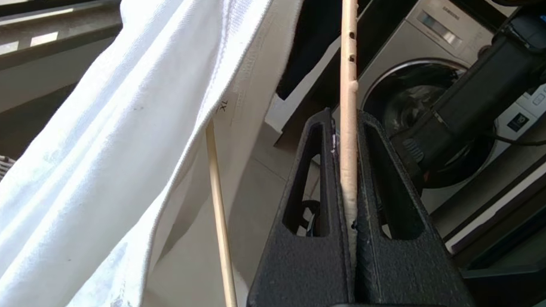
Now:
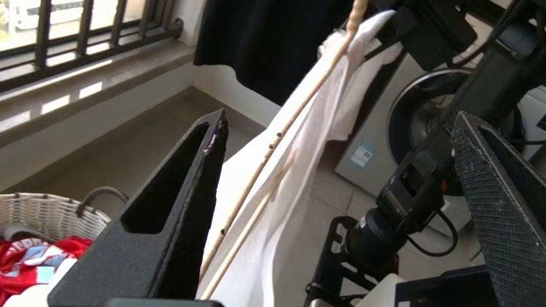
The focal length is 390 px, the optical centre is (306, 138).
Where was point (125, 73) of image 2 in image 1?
[85, 25]
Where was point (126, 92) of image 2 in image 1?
[84, 47]
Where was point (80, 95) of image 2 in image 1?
[32, 43]
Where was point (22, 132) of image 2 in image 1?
out of view
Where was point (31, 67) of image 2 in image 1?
out of view
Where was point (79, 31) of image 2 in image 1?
out of view
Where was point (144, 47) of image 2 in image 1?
out of view
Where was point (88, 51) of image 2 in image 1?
out of view
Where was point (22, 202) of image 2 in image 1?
out of view
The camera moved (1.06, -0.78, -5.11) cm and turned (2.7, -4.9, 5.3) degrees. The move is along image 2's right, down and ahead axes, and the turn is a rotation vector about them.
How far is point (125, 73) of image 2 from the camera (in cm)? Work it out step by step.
In image 1: (85, 25)
Lens distortion: small
With the camera's turn undone = (85, 25) rotated by (-2.7, 4.9, -5.3) degrees = (121, 67)
Shift in y = 67 - 73 = -6 px, too small to triangulate
Estimated depth: about 120.9 cm
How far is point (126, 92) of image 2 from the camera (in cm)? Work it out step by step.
In image 1: (84, 47)
Lens distortion: small
With the camera's turn undone = (84, 47) rotated by (-2.7, 4.9, -5.3) degrees = (122, 88)
Shift in x = 122 - 126 = -4 px, too small to triangulate
Estimated depth: about 122.9 cm
